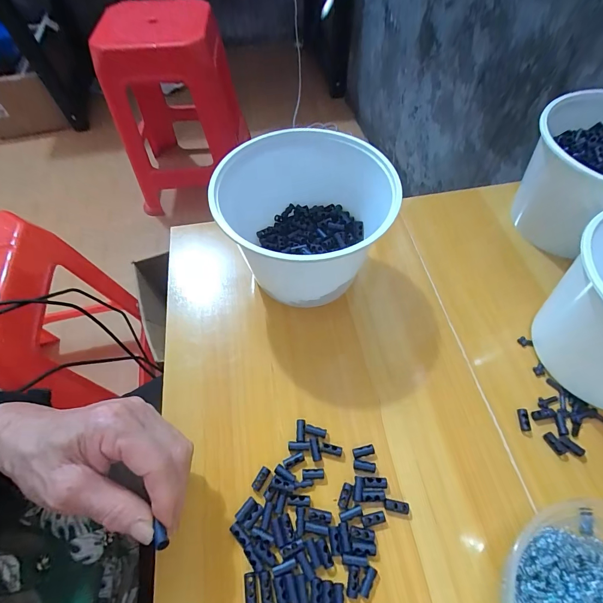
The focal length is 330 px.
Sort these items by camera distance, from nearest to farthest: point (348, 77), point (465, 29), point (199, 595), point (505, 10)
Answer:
point (199, 595), point (505, 10), point (465, 29), point (348, 77)

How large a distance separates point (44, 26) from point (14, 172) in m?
0.57

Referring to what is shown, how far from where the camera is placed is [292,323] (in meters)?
0.38

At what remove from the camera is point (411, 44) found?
996 mm

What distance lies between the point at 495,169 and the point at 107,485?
0.81m

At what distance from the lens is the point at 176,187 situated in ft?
3.41

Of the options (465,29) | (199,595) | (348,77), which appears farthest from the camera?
(348,77)

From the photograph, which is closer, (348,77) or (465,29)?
(465,29)

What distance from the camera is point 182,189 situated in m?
1.04

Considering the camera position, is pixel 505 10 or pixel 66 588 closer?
pixel 66 588

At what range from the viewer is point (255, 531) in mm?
256

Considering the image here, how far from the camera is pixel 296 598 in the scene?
0.23 metres

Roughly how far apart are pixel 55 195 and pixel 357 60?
1305 mm

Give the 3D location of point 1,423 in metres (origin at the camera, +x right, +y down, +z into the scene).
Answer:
(-0.198, 0.081, 0.221)

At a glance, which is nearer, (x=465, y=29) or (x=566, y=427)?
(x=566, y=427)

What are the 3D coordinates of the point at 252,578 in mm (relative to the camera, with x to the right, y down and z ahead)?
(-36, 202, 244)

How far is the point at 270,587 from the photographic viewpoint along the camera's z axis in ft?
0.78

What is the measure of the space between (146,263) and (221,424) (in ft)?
1.52

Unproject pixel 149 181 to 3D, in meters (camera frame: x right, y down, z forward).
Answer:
(-0.491, -0.387, 1.076)

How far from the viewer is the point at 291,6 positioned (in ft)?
3.46

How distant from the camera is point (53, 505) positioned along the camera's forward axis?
7.37 inches

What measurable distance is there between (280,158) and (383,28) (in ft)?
3.31

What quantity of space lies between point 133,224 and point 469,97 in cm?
111.2
